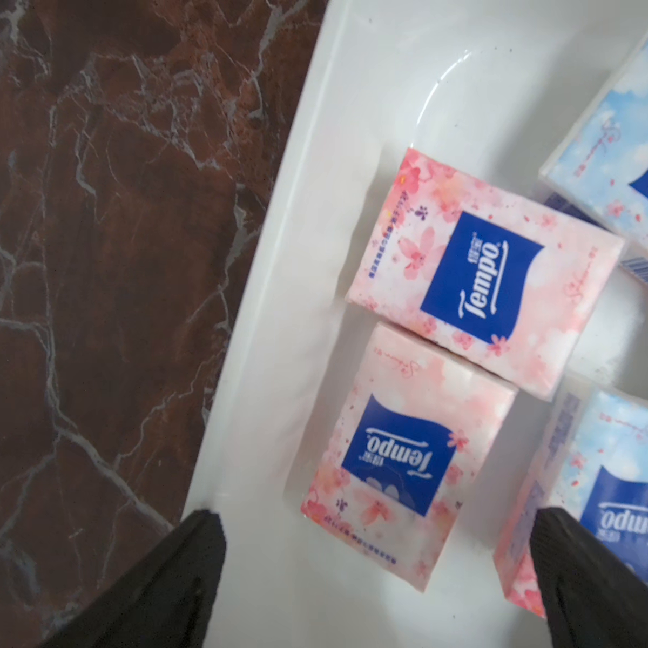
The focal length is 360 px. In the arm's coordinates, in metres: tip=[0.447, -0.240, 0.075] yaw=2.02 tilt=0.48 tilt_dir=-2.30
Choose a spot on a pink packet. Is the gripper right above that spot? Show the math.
Pink packet: at (426, 408)
Where the gripper would land: (393, 477)
Offset right in the picture ≈ 0.012 m
Offset up in the picture ≈ 0.022 m
Picture right, in the arm's axes = (cos(yaw), sin(yaw)) = (cos(2.02), sin(2.02)) = (-0.434, 0.901)
Picture up, in the arm's axes = (-sin(yaw), cos(yaw)) = (-0.901, -0.434)
Move = offset right × picture right + offset up × picture up = 0.012 × (-0.434, 0.901) + 0.022 × (-0.901, -0.434) = (-0.025, 0.001) m
Goal = tip + move = (0.447, -0.240) + (-0.025, 0.001) = (0.422, -0.239) m
Length of the move = √((-0.025)² + 0.001²) = 0.025 m
Lined up (within 0.02 m)? 0.025 ≥ 0.02, so no
